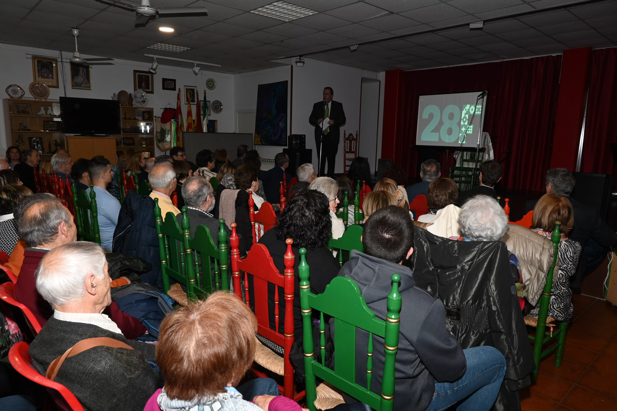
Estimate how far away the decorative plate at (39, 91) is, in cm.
694.1
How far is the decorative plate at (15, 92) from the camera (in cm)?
687.6
